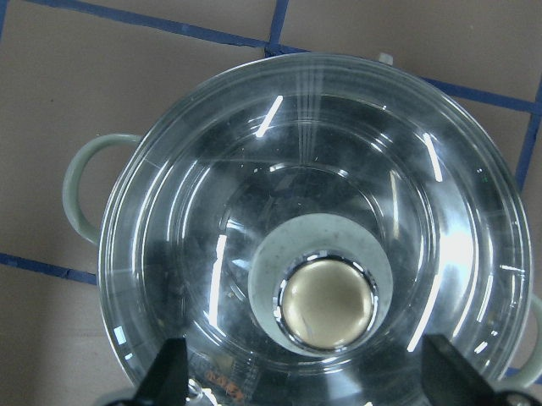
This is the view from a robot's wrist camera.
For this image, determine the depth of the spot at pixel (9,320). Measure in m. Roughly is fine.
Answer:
0.37 meters
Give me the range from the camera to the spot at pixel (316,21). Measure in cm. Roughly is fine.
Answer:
34 centimeters
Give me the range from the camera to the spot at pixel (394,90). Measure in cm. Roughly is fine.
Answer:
21 centimeters
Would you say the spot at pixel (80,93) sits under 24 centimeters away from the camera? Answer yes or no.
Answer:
no
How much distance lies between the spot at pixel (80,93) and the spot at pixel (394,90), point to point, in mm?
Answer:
280 millimeters
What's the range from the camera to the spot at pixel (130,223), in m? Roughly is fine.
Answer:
0.22 meters
